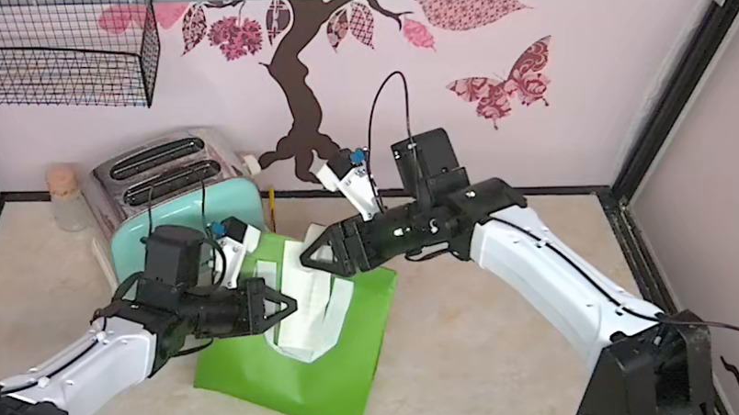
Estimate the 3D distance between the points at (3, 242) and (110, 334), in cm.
64.0
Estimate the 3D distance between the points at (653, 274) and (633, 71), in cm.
35.5
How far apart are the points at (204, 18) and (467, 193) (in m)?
0.539
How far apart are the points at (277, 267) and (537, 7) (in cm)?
57.5
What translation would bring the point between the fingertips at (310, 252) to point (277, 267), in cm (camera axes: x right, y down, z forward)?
-4.3, 1.9, 0.0
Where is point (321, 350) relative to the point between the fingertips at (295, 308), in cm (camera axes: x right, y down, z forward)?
3.3, 5.2, -1.3
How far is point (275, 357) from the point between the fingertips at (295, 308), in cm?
6.9
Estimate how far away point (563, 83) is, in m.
1.128
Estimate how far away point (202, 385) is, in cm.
93.0
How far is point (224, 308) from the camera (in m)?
0.790
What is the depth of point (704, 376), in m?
0.537
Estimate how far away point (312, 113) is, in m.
1.162
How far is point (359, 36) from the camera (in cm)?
104.6
